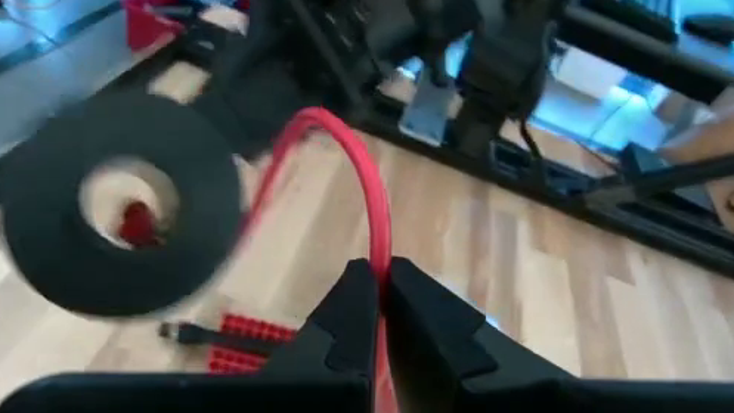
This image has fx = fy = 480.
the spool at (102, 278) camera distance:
13.0 cm
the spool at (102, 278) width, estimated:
6.4 cm
